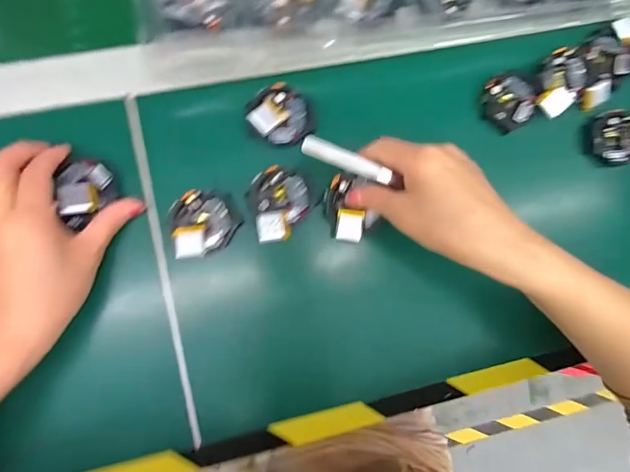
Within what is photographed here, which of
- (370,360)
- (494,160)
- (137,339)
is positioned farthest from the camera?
(370,360)

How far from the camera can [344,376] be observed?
1.797 feet

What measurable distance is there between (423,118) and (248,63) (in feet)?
0.579

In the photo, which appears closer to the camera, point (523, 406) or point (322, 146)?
point (322, 146)

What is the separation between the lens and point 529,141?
1.221 feet

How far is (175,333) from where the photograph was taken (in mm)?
292

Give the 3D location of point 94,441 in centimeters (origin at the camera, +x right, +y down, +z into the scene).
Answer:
(-18.5, 17.3, 31.7)

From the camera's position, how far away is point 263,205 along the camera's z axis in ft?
1.007

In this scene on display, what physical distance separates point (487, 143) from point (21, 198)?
39.7cm

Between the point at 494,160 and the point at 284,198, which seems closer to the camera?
the point at 284,198

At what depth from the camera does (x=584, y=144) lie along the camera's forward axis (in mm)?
350

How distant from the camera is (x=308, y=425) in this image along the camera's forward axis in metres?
0.300

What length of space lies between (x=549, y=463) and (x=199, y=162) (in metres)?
1.273

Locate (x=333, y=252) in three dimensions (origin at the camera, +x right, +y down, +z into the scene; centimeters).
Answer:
(2.8, 2.5, 56.9)

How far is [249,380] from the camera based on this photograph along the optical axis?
535 millimetres

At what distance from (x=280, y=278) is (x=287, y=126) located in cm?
30.2

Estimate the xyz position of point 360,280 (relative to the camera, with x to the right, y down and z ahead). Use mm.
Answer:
(68, 67, 567)

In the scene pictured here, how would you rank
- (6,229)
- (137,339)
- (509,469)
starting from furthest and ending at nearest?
(509,469) → (137,339) → (6,229)

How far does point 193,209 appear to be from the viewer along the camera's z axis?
0.295m

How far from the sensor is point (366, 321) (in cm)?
55.9

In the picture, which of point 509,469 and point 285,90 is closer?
point 285,90

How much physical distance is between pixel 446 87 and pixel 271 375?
1.421 ft

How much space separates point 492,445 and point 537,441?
13.7 cm
